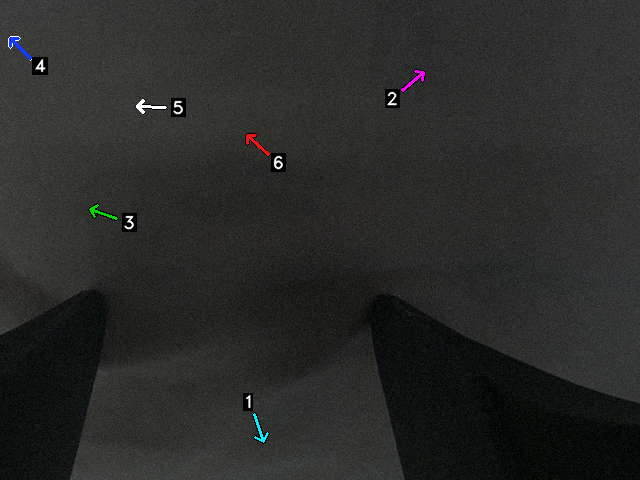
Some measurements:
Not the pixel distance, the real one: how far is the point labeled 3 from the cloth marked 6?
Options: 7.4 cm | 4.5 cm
4.5 cm
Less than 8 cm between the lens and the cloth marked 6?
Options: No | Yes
No
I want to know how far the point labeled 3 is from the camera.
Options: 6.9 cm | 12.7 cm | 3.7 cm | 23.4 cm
12.7 cm
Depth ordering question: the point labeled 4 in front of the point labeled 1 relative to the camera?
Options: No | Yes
Yes
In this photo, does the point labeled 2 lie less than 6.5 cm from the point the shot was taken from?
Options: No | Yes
No
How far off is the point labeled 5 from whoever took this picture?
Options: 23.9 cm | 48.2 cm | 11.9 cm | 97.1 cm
11.9 cm
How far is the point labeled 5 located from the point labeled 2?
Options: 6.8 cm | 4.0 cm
6.8 cm
